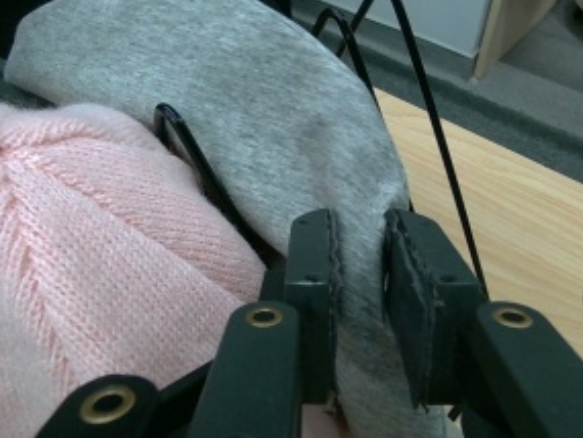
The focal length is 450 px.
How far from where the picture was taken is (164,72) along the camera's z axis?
0.134m

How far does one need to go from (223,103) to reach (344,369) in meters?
0.078

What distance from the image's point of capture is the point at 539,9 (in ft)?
4.714

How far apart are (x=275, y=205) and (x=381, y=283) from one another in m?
0.035

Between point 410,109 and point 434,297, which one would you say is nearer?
point 434,297

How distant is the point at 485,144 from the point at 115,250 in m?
0.327

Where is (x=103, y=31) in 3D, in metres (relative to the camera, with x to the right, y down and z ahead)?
(-0.060, -0.060, 0.146)

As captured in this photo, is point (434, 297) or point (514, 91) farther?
point (514, 91)

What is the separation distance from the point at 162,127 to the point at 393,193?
6.4 cm

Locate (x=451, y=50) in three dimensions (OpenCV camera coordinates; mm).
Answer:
(492, -520, 1332)

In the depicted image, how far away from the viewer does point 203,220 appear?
108mm

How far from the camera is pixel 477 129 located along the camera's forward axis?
47.23 inches

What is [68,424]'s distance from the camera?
2.07 inches

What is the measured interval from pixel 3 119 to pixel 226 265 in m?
0.054

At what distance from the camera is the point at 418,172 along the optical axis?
33.5 centimetres

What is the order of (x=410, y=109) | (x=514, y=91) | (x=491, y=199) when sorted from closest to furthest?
(x=491, y=199), (x=410, y=109), (x=514, y=91)

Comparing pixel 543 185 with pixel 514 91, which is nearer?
pixel 543 185

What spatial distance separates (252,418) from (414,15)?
149.8 cm

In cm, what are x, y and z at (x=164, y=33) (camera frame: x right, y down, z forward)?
(-3.8, -5.6, 13.7)

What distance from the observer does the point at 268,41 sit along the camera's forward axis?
0.415 feet

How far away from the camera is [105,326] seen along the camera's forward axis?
7.9 cm

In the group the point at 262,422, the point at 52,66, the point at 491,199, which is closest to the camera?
the point at 262,422

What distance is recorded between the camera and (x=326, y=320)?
0.074m
